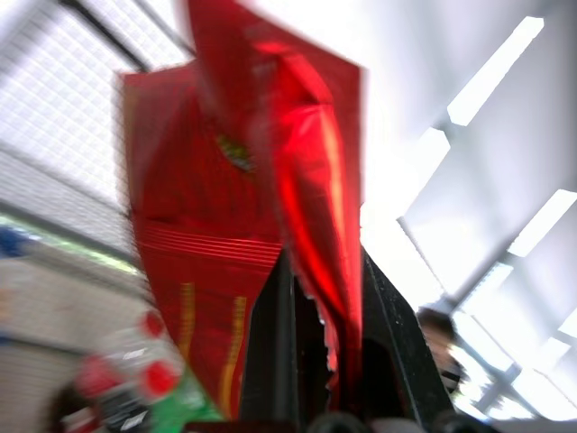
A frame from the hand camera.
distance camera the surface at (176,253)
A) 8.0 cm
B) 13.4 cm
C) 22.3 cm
B
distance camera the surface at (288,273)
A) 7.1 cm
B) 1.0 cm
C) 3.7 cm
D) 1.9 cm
A
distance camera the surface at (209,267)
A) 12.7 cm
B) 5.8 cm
A
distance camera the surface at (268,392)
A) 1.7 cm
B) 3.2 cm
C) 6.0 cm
C
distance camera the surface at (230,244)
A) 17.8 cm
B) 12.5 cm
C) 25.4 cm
B
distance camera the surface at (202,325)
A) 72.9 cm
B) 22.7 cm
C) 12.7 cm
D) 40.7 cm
C
